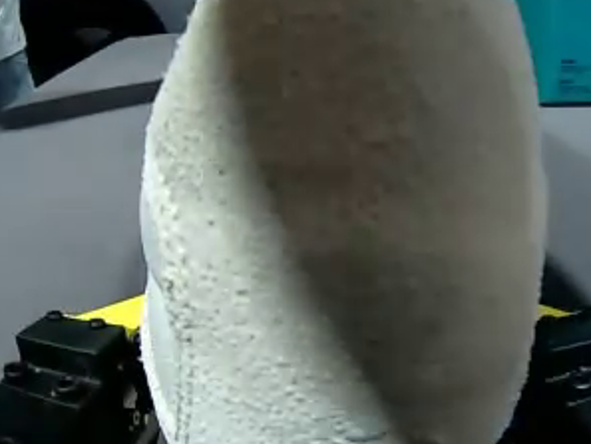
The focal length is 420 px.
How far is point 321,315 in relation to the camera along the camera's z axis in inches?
2.00

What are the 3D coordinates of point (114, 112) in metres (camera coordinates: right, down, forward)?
(-0.185, -0.104, 0.390)

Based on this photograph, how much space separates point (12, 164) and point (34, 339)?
0.930 ft

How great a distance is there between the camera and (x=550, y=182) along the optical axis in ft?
0.795

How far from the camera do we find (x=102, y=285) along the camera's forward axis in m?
0.177

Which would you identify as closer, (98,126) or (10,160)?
(10,160)

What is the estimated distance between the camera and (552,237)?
19.3 centimetres

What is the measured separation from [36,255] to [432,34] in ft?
0.706

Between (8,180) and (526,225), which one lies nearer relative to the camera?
(526,225)

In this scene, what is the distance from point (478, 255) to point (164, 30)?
2687mm

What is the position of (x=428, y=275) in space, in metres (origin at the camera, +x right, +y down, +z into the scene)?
(0.016, 0.007, 0.050)

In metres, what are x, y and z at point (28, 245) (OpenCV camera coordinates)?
(-0.146, 0.020, 0.199)

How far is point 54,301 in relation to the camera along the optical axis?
0.543ft

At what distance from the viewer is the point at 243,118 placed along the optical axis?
51 millimetres

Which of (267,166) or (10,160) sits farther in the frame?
(10,160)

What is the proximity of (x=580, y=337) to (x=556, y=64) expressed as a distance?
1.275 feet

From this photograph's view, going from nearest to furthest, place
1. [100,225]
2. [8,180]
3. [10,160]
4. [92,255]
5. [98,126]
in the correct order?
[92,255] < [100,225] < [8,180] < [10,160] < [98,126]

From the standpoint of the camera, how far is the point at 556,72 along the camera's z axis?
13.87 inches

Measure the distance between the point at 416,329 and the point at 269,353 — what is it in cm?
1.9

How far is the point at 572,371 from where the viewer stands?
0.223ft

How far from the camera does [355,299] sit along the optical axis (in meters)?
0.050

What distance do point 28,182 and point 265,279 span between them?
0.285m

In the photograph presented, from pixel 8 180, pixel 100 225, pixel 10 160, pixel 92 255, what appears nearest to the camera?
pixel 92 255
